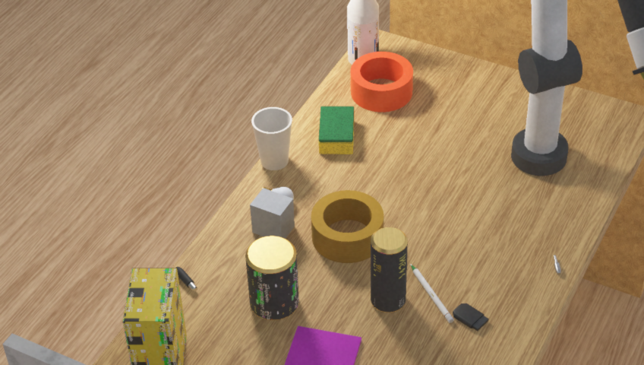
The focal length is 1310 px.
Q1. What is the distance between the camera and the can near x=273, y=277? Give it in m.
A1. 1.87 m

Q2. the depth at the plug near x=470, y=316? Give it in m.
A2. 1.92 m

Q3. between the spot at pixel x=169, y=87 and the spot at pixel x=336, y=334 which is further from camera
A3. the spot at pixel x=169, y=87

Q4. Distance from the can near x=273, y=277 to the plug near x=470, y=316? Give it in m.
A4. 0.30 m

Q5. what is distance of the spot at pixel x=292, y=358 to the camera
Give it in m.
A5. 1.87 m

